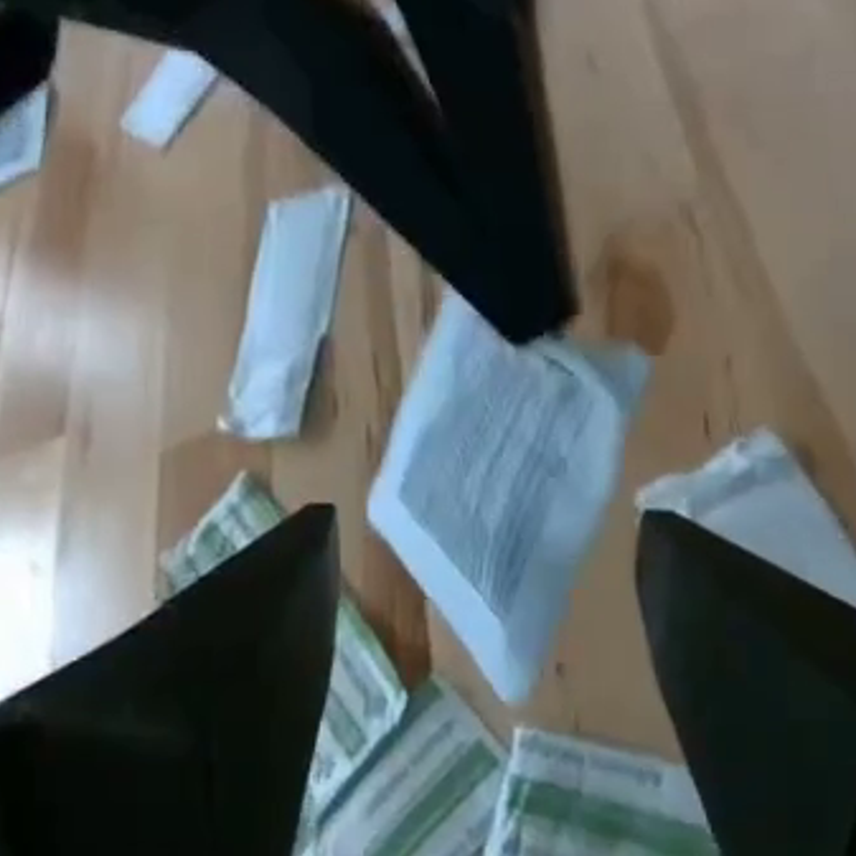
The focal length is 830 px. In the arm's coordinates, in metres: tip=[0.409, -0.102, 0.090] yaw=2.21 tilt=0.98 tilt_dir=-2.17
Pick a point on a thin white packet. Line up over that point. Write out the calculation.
Thin white packet: pixel (491, 491)
Where the gripper would land: (503, 557)
Offset right in the image ≈ 0.000 m
Offset up in the image ≈ 0.009 m
Image right, in the arm's axes = (cos(yaw), sin(yaw)) = (cos(2.21), sin(2.21)) = (-0.597, 0.803)
Image up, in the arm's axes = (-sin(yaw), cos(yaw)) = (-0.803, -0.597)
Move = offset right × image right + offset up × image up = 0.000 × (-0.597, 0.803) + 0.009 × (-0.803, -0.597) = (-0.007, -0.005) m
New position = tip + move = (0.409, -0.102) + (-0.007, -0.005) = (0.402, -0.107) m
Distance to move = √((-0.007)² + (-0.005)²) = 0.009 m
Lined up already (within 0.02 m)? 0.009 < 0.02, so yes
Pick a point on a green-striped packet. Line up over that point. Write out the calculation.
Green-striped packet: pixel (593, 803)
Where the gripper would land: (503, 557)
Offset right in the image ≈ -0.014 m, after correcting for the viewing angle (in raw pixels, the point is right of the landing spot)
Offset up in the image ≈ -0.022 m
Image right, in the arm's axes = (cos(yaw), sin(yaw)) = (cos(2.21), sin(2.21)) = (-0.597, 0.803)
Image up, in the arm's axes = (-sin(yaw), cos(yaw)) = (-0.803, -0.597)
Move = offset right × image right + offset up × image up = -0.014 × (-0.597, 0.803) + (-0.022) × (-0.803, -0.597) = (0.026, 0.002) m
New position = tip + move = (0.409, -0.102) + (0.026, 0.002) = (0.435, -0.100) m
Distance to move = √(0.026² + 0.002²) = 0.026 m
Lined up already (within 0.02 m)? 0.026 ≥ 0.02, so no
